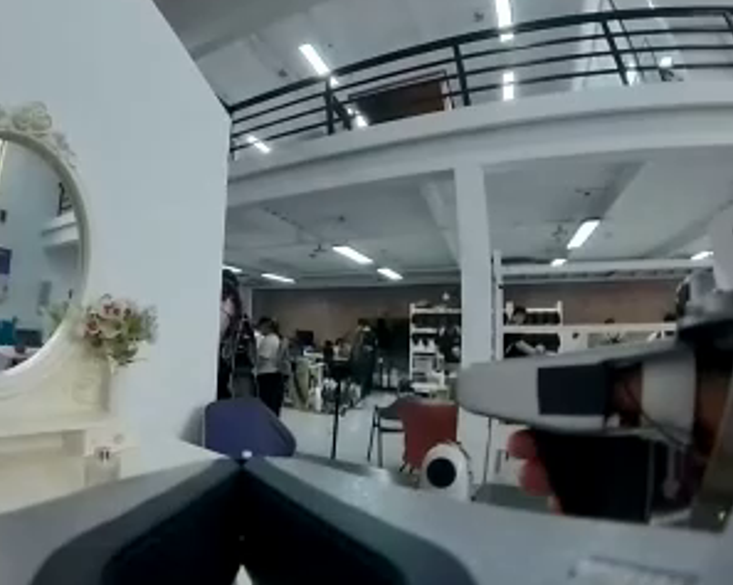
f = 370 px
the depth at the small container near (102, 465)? approx. 51.5 centimetres
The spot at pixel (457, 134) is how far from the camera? approx. 287.9 centimetres
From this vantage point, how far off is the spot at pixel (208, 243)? approx. 130.8 centimetres
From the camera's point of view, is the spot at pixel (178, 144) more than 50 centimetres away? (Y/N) Y
